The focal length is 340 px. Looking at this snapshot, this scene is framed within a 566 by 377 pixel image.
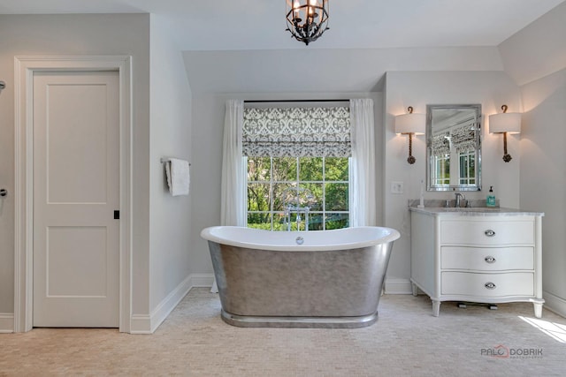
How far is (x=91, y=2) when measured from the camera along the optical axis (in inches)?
93.4

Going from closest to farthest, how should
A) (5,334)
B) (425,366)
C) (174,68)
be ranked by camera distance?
1. (425,366)
2. (5,334)
3. (174,68)

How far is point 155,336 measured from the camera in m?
2.44

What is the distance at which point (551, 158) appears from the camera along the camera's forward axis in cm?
292

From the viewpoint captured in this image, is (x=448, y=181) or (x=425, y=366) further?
(x=448, y=181)

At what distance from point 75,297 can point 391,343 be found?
233 centimetres

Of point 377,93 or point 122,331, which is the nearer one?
point 122,331

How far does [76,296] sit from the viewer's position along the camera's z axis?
2.56 m

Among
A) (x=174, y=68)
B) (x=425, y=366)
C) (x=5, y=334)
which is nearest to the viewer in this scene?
(x=425, y=366)

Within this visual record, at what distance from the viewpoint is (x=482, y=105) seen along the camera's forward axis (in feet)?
11.0

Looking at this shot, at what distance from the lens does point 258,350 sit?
2.23m

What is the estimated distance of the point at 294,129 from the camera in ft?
11.8

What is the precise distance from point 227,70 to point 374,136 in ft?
5.38

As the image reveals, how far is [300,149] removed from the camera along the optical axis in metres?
3.60

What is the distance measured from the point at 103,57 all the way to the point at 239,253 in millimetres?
1760

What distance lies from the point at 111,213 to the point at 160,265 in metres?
0.57

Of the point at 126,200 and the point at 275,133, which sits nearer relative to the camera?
the point at 126,200

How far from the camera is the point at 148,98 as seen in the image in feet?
8.21

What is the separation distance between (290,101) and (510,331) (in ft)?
9.11

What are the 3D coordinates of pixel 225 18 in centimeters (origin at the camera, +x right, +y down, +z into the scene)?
(-46, -135, 270)

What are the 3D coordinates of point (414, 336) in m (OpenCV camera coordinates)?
(0.94, 1.06, 2.43)

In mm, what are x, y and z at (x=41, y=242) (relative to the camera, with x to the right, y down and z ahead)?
(-1811, 404, 2551)

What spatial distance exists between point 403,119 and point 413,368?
7.07 ft
